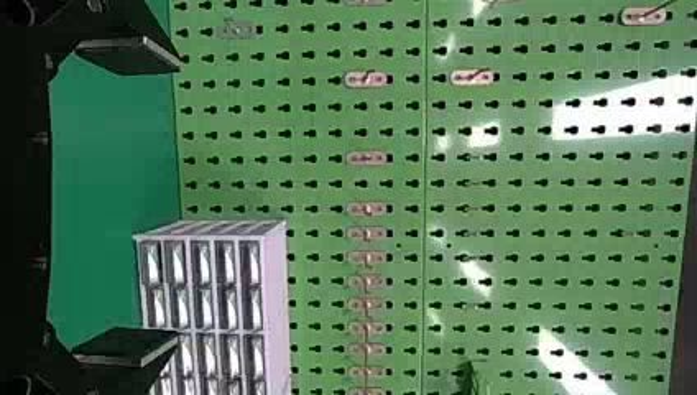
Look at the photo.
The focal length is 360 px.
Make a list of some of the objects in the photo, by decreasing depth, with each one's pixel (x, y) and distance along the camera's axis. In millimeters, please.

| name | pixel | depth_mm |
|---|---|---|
| green metal pegboard | [520, 168] | 684 |
| white plastic drawer cabinet | [222, 287] | 596 |

